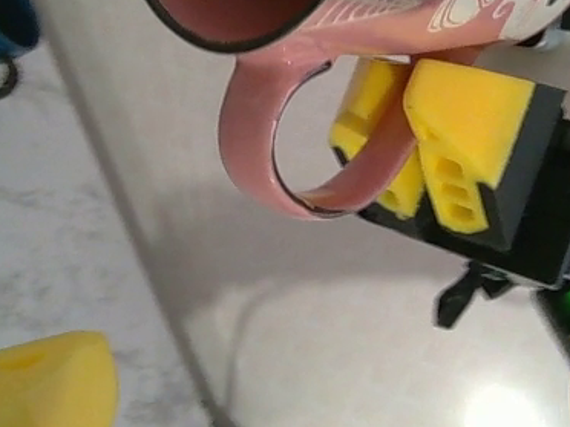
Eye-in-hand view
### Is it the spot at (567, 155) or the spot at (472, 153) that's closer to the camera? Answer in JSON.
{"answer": "spot at (472, 153)"}

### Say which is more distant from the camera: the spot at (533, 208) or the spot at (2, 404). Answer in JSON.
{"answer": "spot at (533, 208)"}

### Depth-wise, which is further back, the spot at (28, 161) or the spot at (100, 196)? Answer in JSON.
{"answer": "spot at (100, 196)"}

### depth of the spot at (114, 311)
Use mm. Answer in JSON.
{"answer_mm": 623}

